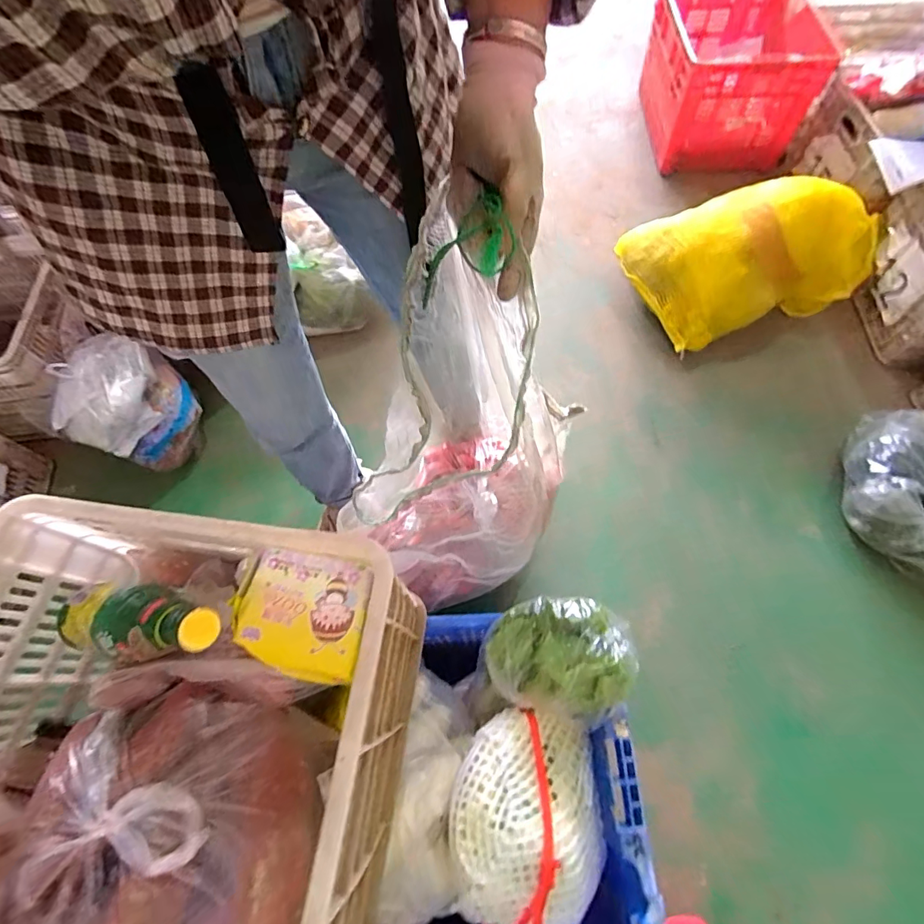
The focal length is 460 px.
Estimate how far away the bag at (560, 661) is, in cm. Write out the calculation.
Edge pixels: (482, 661), (637, 661)
Actual size ≈ 20.0 cm
Size in the image = 637 − 482 = 155 px
Distance = focal length × actual size ÷ size in the image = 460 × 20.0 ÷ 155 = 59.4 cm
